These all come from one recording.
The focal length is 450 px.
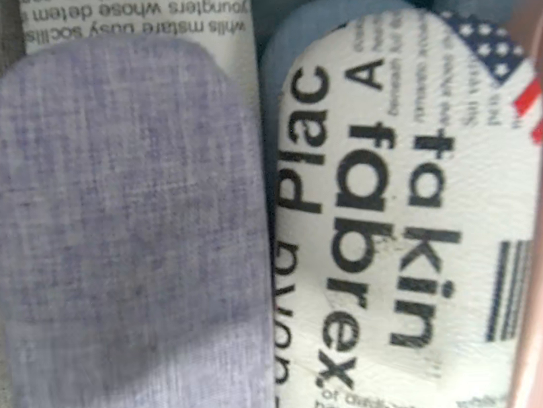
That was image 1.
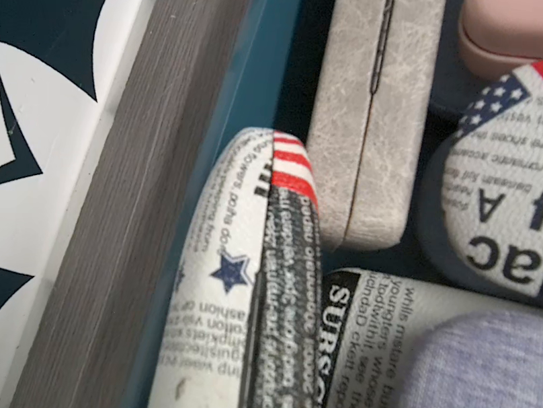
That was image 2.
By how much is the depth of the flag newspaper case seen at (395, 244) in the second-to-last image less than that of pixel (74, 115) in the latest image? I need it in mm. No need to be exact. 195
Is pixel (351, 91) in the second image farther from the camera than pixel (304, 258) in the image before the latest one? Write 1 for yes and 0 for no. 1
